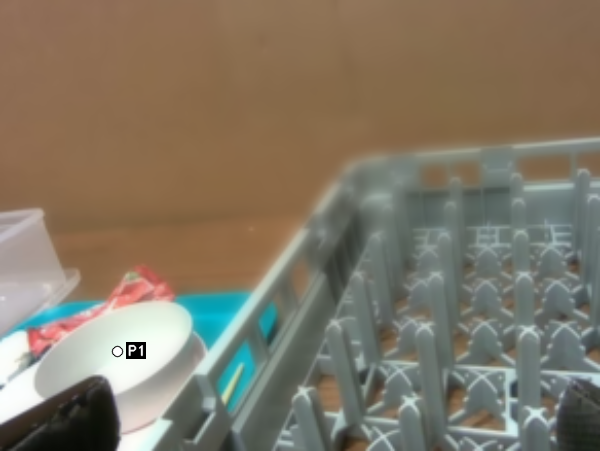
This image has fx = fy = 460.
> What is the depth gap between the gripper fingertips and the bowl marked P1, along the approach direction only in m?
0.252 m
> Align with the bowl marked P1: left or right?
left
